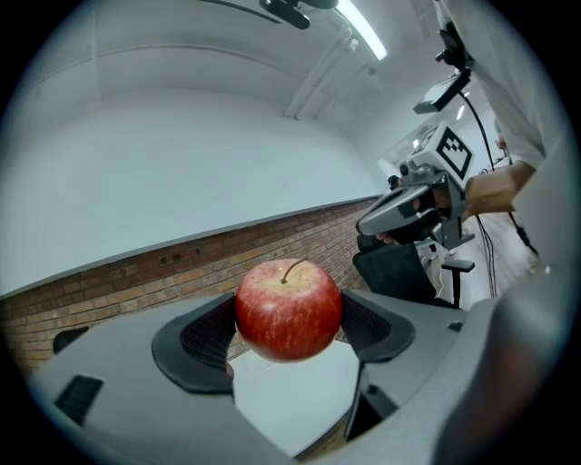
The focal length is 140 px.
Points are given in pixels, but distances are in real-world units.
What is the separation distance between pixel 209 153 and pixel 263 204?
491 mm

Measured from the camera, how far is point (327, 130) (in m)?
1.99

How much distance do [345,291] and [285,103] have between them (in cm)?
223.2

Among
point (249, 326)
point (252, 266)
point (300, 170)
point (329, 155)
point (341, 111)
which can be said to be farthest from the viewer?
point (341, 111)

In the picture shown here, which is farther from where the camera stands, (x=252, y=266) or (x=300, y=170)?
(x=300, y=170)

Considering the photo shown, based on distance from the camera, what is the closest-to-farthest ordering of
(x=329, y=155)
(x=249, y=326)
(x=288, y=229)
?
(x=249, y=326) < (x=288, y=229) < (x=329, y=155)

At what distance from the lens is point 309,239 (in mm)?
1092

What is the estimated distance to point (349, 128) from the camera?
2466mm

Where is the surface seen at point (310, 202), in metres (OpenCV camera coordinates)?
(0.165, -0.224, 1.062)

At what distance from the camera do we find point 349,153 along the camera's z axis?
2080mm

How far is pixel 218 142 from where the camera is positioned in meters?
0.80

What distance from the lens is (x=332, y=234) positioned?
1.27 meters

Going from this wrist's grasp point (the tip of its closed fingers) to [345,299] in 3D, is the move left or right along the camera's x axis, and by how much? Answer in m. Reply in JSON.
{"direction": "right", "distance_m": 0.026}

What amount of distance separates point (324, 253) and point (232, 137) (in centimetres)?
118.4

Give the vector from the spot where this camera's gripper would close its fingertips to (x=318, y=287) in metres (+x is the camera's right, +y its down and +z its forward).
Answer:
(0.008, -0.022, -0.038)

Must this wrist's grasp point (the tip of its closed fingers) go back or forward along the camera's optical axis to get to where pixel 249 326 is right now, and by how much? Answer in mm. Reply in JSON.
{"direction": "back", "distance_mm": 46}

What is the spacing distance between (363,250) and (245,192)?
97.3cm

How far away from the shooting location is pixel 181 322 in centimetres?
3.9

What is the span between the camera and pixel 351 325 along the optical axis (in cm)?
6.7

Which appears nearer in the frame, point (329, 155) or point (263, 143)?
point (263, 143)

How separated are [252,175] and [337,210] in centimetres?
98.7

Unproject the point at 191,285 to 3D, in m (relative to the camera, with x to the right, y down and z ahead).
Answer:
(-0.501, 0.281, 0.578)

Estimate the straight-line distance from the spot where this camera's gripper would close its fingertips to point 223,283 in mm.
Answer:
707

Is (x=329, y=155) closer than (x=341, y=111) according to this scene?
Yes

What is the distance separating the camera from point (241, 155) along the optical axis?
33.89 inches

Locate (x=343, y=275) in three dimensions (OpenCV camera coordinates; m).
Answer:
(0.481, 0.408, 1.152)

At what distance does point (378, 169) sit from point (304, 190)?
2350mm
